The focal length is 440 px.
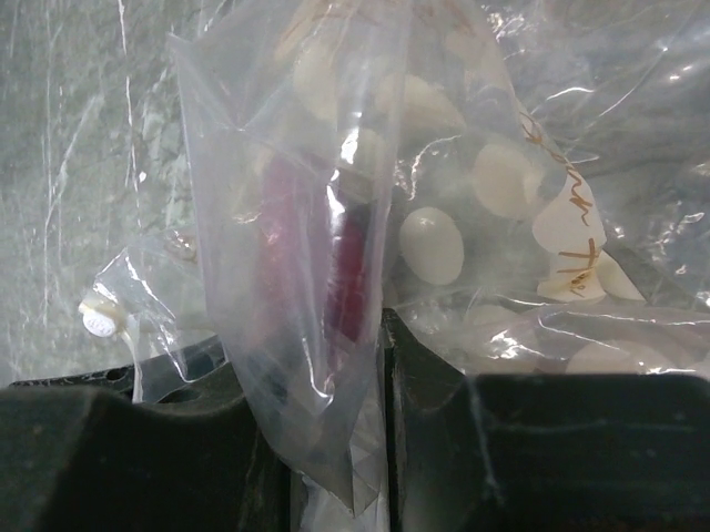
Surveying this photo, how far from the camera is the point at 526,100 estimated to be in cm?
14.0

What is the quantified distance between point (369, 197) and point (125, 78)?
0.673 feet

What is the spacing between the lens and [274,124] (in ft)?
0.68

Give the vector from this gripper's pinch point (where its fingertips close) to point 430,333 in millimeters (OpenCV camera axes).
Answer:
(30, 11, 22)

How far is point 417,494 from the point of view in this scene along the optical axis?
64 mm

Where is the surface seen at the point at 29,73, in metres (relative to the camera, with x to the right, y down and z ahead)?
(-0.278, -0.158, 0.360)

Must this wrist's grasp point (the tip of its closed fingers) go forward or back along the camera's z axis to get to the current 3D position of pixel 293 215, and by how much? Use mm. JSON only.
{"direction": "forward", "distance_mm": 48}

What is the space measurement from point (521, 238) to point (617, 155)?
0.124 ft

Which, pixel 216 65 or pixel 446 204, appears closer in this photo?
pixel 446 204

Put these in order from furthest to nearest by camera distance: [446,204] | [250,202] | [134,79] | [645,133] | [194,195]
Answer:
1. [134,79]
2. [194,195]
3. [250,202]
4. [446,204]
5. [645,133]

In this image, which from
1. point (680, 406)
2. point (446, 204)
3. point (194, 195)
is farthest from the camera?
point (194, 195)

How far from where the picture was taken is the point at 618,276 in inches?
5.20

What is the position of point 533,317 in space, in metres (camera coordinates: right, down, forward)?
(0.058, 0.019, 0.149)

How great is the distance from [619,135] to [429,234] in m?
0.07

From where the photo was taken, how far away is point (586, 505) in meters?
0.03

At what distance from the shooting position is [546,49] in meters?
0.13

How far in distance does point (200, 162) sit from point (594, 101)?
0.643 ft

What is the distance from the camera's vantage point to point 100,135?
0.30 metres

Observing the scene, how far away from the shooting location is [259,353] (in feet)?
0.33

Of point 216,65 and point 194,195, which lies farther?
point 194,195

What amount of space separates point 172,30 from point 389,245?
7.19 inches

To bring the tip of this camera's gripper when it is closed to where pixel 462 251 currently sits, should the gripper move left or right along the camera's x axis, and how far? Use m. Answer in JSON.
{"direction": "right", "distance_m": 0.039}

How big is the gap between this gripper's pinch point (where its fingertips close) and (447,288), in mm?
39

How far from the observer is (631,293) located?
0.13m

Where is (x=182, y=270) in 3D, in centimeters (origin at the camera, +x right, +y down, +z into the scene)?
(-10.6, 0.5, 25.4)

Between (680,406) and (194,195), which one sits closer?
(680,406)

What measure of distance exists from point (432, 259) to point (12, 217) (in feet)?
1.51
